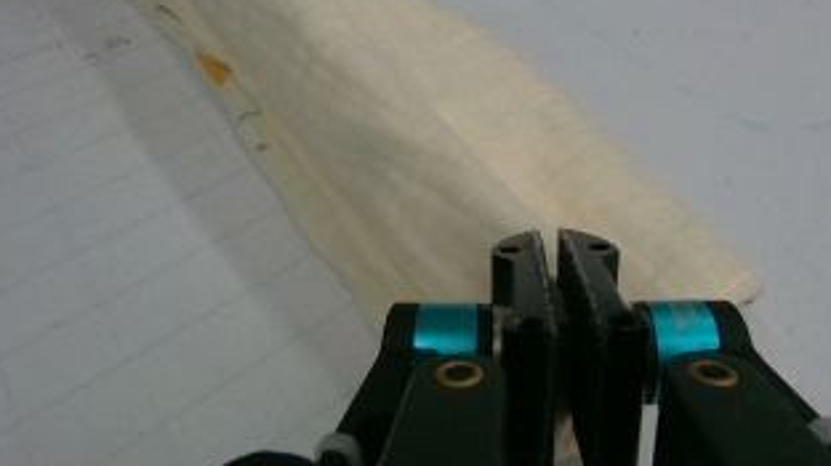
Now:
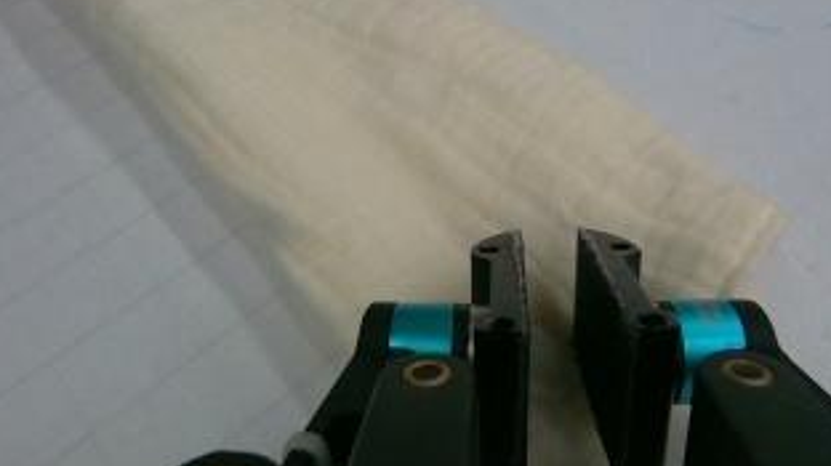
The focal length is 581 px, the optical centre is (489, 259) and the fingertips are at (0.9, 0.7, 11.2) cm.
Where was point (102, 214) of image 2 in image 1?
[181, 238]
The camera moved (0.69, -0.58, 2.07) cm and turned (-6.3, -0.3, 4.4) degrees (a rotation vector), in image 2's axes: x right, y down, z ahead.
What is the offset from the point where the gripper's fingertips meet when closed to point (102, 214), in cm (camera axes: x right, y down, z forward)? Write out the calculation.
Match in image 1: (181, 238)
Lens distortion: small
With the camera's turn undone = (181, 238) rotated by (6.3, 0.3, -4.4) degrees = (179, 198)
Shift in x = 179 - 102 = 77 px
Pixels from centre = 179 - 489 = -310 px
Depth = (focal length × move right - pixels from centre × move ahead) / shift = (581 × 0.69 - (-310) × 2.07) / 77 = (400.89 - (-641.7)) / 77 = 1042.59 / 77 = 13.5 cm
Right of the camera = (x - centre x) × depth / focal length = (102 - 489) × 13.5 / 581 = -9.0 cm
Down from the camera = (y - centre y) × depth / focal length = (214 - 259) × 13.5 / 581 = -1.0 cm
Offset = (right, down, depth) - fingertips = (-9.0, -1.0, 13.5) - (0.9, 0.7, 11.2) = (-9.9, -1.7, 2.3) cm
If I closed now, would that point be between the fingertips? no
